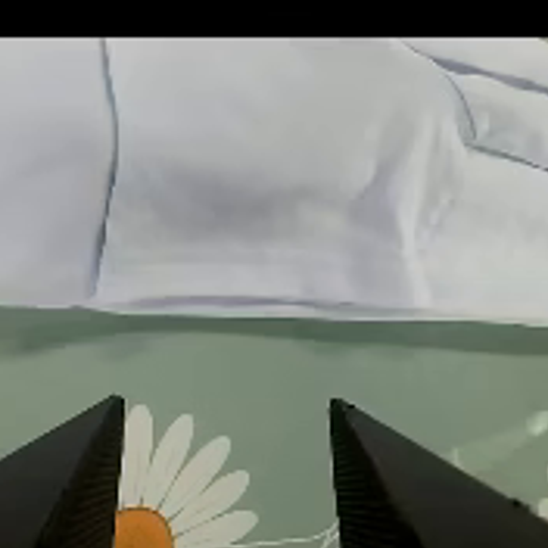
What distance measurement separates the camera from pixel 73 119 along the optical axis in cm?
27.8

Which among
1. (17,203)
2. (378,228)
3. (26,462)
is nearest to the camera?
(26,462)

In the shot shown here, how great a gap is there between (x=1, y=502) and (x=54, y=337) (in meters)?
0.204

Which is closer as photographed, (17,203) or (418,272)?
(17,203)

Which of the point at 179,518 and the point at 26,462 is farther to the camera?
the point at 179,518

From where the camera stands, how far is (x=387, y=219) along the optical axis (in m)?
0.362

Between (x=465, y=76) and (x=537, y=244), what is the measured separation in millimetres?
102

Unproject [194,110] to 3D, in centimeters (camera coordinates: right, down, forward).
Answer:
(-3.2, -6.6, 30.6)

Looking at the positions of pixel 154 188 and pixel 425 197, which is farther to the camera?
pixel 425 197

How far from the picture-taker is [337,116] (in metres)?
0.346

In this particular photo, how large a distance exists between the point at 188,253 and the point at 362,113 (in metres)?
0.112

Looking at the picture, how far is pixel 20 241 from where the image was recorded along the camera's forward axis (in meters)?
0.267

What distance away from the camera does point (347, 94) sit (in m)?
0.349

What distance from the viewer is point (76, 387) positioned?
277mm

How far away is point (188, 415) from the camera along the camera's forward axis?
303mm

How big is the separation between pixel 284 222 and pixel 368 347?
75mm

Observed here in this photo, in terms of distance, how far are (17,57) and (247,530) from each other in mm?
211

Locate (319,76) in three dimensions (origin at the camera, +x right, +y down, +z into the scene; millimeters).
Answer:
(20, -88, 340)

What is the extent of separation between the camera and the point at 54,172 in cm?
27.4

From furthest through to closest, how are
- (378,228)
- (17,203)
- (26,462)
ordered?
(378,228), (17,203), (26,462)

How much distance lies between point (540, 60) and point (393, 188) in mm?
129

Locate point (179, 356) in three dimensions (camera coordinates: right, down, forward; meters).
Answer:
(-0.038, 0.033, 0.301)

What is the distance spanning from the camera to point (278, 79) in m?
0.328
